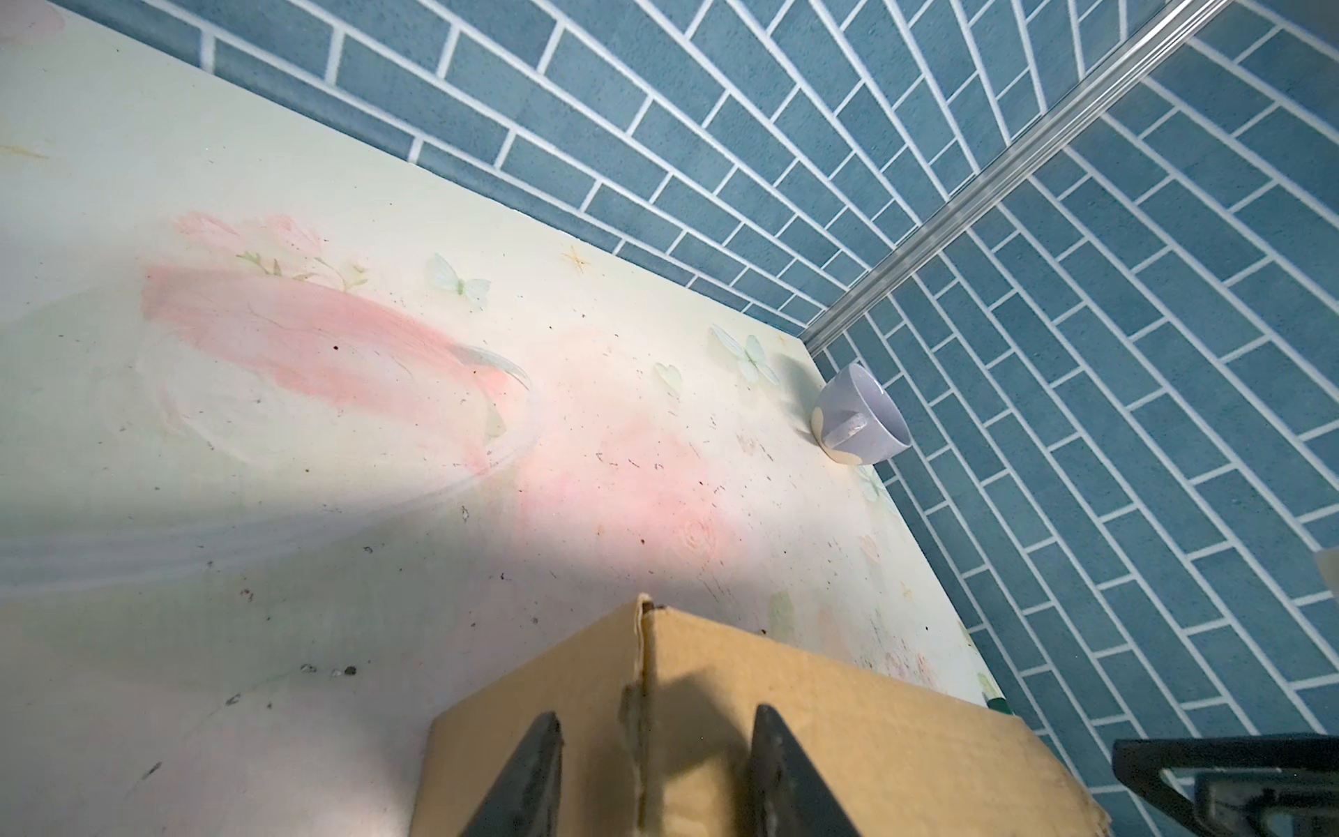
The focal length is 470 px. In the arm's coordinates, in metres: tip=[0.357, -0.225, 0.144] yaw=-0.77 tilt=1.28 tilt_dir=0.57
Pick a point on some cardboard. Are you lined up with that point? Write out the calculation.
Cardboard: pixel (653, 687)
Where the gripper would land if lowered straight down: (647, 729)
Error right in the image ~ -0.003 m
Error up in the image ~ 0.005 m
Image right, in the arm's axes = (cos(yaw), sin(yaw)) = (cos(-0.77), sin(-0.77)) = (0.718, -0.696)
Image up, in the arm's axes = (-sin(yaw), cos(yaw)) = (0.696, 0.718)
Move = error right * image right + error up * image up = -0.003 * (0.718, -0.696) + 0.005 * (0.696, 0.718) = (0.001, 0.006) m
New position = tip + move = (0.357, -0.225) + (0.001, 0.006) = (0.358, -0.219) m
Distance to move = sqrt(0.001**2 + 0.006**2) = 0.006 m
Lined up (within 0.02 m)? 0.006 < 0.02, so yes
